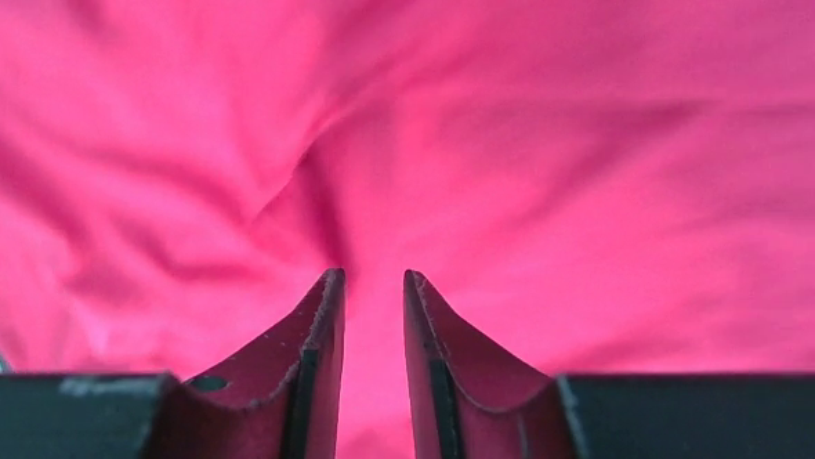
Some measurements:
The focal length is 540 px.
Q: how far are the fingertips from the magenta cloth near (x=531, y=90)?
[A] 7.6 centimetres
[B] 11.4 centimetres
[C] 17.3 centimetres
[A] 7.6 centimetres
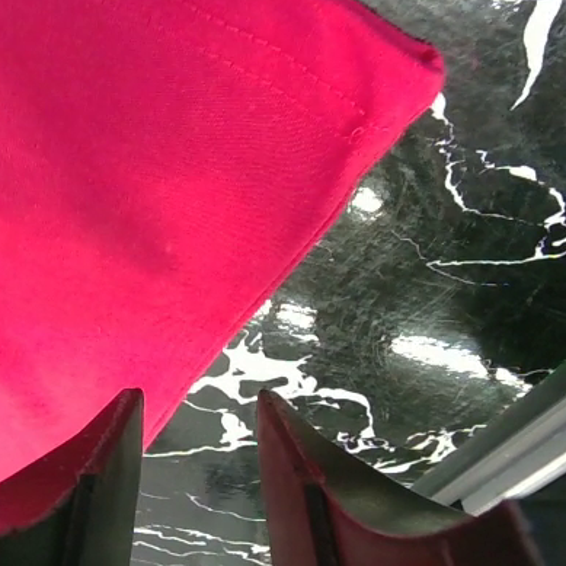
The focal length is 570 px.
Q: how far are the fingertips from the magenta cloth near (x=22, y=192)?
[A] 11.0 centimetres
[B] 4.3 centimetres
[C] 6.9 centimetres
[C] 6.9 centimetres
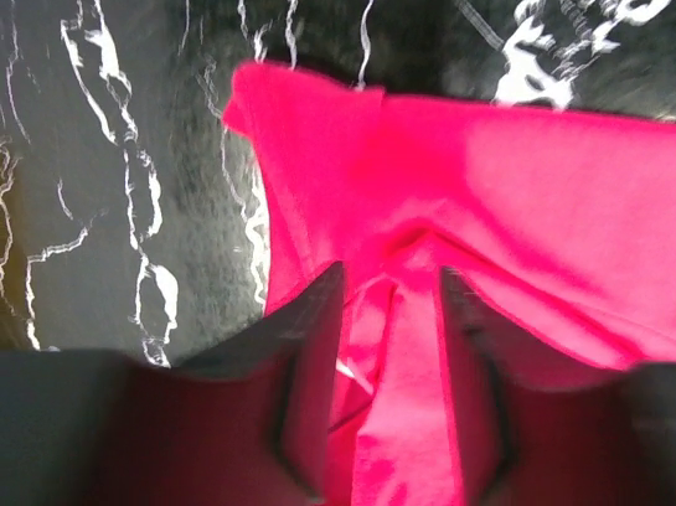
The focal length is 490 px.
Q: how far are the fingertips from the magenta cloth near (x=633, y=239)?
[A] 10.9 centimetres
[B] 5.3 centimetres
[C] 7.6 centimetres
[A] 10.9 centimetres
